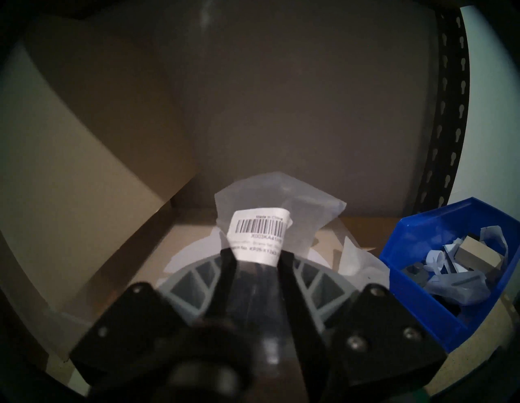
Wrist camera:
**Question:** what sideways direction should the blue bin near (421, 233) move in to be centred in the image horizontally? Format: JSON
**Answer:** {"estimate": "left"}

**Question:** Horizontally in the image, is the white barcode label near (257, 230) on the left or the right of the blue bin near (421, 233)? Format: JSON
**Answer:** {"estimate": "left"}

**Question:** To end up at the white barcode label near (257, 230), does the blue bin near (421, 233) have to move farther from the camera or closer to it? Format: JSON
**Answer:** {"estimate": "closer"}

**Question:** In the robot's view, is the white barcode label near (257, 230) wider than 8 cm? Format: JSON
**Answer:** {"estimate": false}

